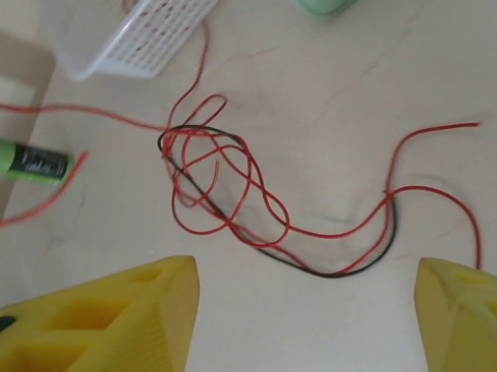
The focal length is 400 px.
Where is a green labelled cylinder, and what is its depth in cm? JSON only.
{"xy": [3, 158], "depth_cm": 50.5}
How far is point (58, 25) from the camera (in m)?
0.523
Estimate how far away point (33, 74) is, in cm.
73.5
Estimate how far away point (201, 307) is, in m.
0.409
